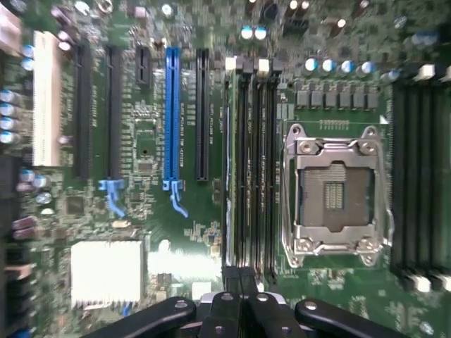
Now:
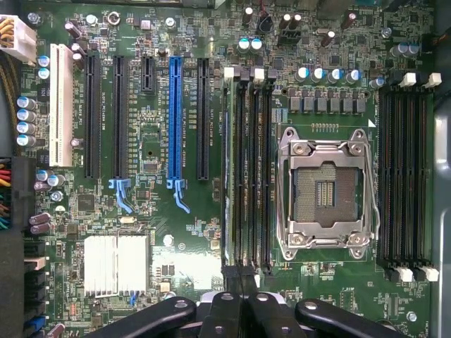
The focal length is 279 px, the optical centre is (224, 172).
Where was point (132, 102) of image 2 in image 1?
[125, 96]
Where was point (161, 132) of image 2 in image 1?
[156, 129]
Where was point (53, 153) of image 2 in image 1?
[38, 152]
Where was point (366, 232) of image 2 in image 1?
[377, 237]
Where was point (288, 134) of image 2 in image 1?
[294, 131]
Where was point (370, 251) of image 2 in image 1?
[382, 258]
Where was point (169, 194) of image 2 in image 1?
[165, 196]
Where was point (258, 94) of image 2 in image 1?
[262, 87]
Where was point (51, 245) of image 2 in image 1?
[36, 251]
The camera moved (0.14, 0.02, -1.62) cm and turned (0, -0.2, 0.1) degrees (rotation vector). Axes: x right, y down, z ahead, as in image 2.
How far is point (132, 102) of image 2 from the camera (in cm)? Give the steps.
Match in image 1: (125, 96)
Lens distortion: small
Corrected for the turn = (125, 96) rotated by (0, 0.2, -0.1) degrees = (126, 96)
Parallax in x = 126 − 132 = -6 px, too small to triangulate
Depth by eye ≈ 21.0 cm
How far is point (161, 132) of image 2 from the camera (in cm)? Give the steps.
Match in image 1: (156, 129)
Lens distortion: small
Corrected for the turn = (156, 129) rotated by (0, 0.2, -0.1) degrees = (157, 129)
Parallax in x = 157 − 161 = -4 px, too small to triangulate
Depth by eye ≈ 21.1 cm
